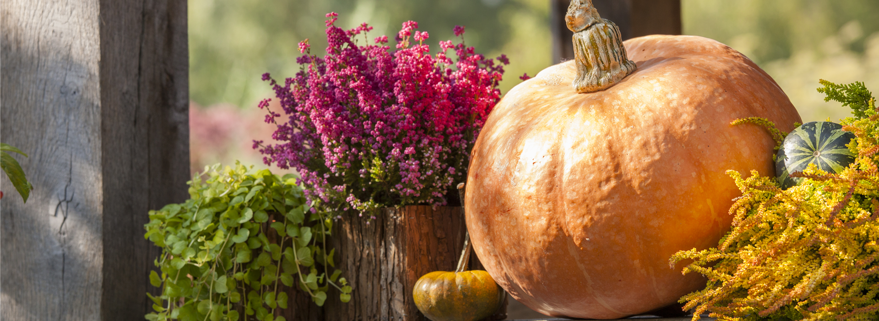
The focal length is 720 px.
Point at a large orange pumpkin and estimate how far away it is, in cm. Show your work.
Pixel: (618, 175)
Edges: (486, 267), (766, 74)
Size in the image = √((766 − 486)² + (267 − 74)²) = 340 px
Physical size ≈ 37.5 cm
Distance = focal length × physical size ÷ size in the image = 720 × 37.5 ÷ 340 = 79.4 cm
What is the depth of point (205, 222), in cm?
100.4
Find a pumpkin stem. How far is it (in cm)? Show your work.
Pixel: (467, 238)
Edges: (462, 183), (463, 271)
Size in the image = √((463 − 462)² + (271 − 183)²) = 88 px
Physical size ≈ 12.0 cm
Distance = focal length × physical size ÷ size in the image = 720 × 12.0 ÷ 88 = 98.2 cm
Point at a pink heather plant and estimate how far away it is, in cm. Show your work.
Pixel: (382, 118)
Edges: (254, 146), (498, 91)
Size in the image = √((498 − 254)² + (146 − 91)²) = 250 px
Physical size ≈ 34.8 cm
Distance = focal length × physical size ÷ size in the image = 720 × 34.8 ÷ 250 = 100.2 cm
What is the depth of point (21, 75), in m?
1.125
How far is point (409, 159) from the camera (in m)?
0.960
